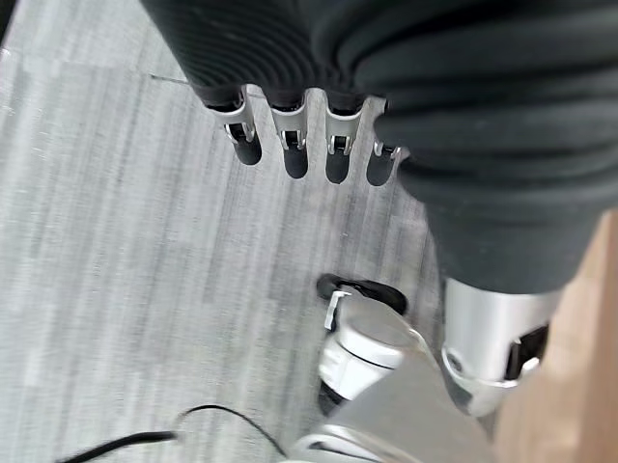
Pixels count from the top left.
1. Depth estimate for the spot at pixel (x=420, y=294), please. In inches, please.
24.2
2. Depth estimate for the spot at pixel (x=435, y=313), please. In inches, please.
24.1
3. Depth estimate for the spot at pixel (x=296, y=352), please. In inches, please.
23.8
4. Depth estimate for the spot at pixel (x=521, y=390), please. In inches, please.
22.2
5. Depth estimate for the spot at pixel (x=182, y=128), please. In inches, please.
24.8
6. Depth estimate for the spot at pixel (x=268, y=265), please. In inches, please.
24.2
